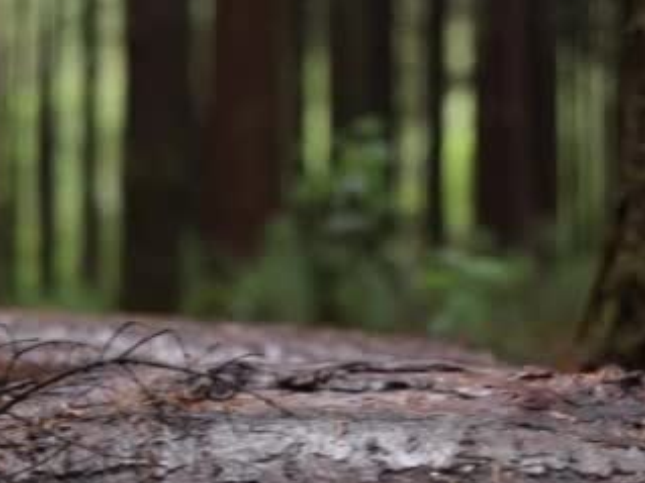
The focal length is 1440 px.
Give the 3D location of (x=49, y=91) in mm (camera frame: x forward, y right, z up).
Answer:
(22216, -4236, 2323)

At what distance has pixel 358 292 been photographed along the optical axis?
9.24 m

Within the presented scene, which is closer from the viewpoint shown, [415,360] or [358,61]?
[415,360]

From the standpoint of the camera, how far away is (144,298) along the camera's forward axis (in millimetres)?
10408

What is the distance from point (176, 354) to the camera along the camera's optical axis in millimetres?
4266

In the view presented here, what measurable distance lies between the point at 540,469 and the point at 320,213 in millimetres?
7788

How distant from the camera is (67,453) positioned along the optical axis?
8.13 feet

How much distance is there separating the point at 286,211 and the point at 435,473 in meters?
8.97

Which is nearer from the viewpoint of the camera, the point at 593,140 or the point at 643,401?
the point at 643,401

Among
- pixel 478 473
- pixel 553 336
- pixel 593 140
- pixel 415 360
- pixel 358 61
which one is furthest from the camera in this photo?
pixel 593 140

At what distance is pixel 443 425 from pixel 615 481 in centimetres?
32

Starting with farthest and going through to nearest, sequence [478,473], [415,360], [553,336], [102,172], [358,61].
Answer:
1. [102,172]
2. [358,61]
3. [553,336]
4. [415,360]
5. [478,473]

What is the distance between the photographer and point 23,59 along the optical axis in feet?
79.2

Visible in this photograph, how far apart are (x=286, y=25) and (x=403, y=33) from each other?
11938 millimetres

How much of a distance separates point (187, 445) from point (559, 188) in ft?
63.2

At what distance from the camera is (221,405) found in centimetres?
268

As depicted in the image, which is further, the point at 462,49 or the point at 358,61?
the point at 462,49

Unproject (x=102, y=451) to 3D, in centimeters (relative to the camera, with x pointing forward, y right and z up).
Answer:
(248, -38, -36)

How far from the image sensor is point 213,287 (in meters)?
10.2

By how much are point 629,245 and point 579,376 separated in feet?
5.97

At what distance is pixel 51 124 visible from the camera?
21998 millimetres

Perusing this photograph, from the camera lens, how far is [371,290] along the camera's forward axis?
9191mm

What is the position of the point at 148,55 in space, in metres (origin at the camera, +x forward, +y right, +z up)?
(10.45, -1.27, 1.36)
